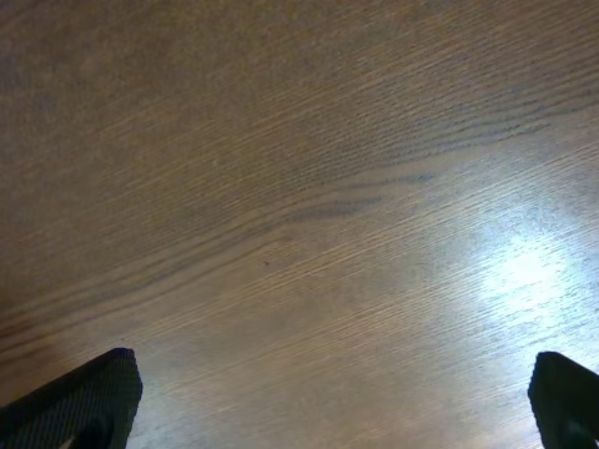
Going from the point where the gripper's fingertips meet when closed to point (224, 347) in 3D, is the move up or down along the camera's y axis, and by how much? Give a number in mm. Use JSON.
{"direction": "down", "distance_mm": 52}

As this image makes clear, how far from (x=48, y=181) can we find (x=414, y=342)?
0.260 m

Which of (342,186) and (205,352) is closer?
(342,186)

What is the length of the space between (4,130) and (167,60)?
102 millimetres

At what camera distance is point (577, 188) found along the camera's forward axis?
0.247 meters

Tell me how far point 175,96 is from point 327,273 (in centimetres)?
14.2

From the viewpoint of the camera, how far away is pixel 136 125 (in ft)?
0.786

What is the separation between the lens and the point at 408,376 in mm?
298

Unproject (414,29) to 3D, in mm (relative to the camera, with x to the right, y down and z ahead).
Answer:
(64, -108, 218)

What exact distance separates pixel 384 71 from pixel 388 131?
1.33 inches

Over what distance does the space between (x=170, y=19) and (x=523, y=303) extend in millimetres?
288

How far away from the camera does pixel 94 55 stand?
0.227 m

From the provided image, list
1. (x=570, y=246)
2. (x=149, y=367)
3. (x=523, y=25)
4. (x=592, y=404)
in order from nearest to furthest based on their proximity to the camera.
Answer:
(x=592, y=404)
(x=523, y=25)
(x=570, y=246)
(x=149, y=367)

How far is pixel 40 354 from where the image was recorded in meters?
0.294

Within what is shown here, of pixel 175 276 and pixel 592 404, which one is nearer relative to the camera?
pixel 592 404

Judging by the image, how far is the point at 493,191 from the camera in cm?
24.8

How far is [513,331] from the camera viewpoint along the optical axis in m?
0.284

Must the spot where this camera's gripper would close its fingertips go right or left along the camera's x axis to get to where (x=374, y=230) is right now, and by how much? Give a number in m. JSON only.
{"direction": "right", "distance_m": 0.041}

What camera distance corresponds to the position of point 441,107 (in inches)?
9.12

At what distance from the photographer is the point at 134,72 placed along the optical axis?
23.0 cm

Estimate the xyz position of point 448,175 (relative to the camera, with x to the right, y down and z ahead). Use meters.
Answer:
(0.093, -0.031, 0.245)

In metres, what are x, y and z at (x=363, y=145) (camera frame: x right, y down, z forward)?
(0.039, -0.047, 0.240)

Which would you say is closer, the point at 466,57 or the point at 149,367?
the point at 466,57

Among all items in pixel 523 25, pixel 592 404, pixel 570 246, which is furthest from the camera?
pixel 570 246

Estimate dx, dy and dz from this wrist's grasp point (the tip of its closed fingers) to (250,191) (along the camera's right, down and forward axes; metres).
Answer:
(-0.038, -0.055, 0.157)

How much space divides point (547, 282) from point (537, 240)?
35 mm

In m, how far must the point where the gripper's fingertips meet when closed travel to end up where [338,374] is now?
0.218
